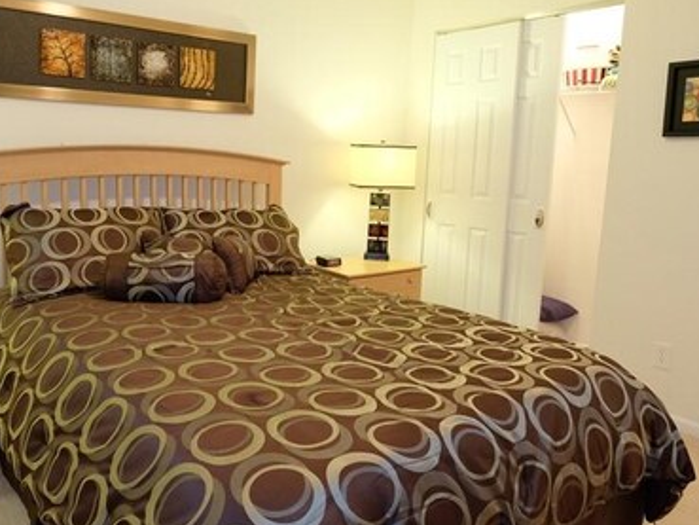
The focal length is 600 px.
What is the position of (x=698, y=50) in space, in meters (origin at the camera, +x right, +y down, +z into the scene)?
(1.58, -0.98, 2.96)

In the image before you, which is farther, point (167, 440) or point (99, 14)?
point (99, 14)

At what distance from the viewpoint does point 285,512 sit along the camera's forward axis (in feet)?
3.49

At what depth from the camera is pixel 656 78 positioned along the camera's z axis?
3094mm

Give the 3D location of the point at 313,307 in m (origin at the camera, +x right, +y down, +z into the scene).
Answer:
(-0.14, 0.17, 2.25)

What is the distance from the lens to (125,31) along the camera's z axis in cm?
279

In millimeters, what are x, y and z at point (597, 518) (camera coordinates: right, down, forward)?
(668, 700, 1784)

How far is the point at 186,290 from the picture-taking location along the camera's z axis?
2.23m

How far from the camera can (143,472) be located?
3.86 feet

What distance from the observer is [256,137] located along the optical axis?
3426 millimetres

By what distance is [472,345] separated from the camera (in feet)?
6.19

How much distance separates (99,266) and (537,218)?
2.54 m

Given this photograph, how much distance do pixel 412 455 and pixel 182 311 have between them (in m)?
1.12

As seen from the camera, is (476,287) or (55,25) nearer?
(55,25)

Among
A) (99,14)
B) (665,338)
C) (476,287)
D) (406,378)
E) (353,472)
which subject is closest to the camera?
(353,472)

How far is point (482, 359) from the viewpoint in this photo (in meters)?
1.77

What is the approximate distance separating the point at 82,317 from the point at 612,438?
63.8 inches

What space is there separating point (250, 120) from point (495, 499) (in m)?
2.57

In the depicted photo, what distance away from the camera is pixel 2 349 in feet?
6.26

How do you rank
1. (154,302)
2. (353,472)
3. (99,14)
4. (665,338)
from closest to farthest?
(353,472) < (154,302) < (99,14) < (665,338)

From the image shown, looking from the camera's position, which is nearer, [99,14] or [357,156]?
[99,14]

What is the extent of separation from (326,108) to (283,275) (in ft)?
4.63

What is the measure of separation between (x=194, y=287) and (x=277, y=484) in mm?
1270
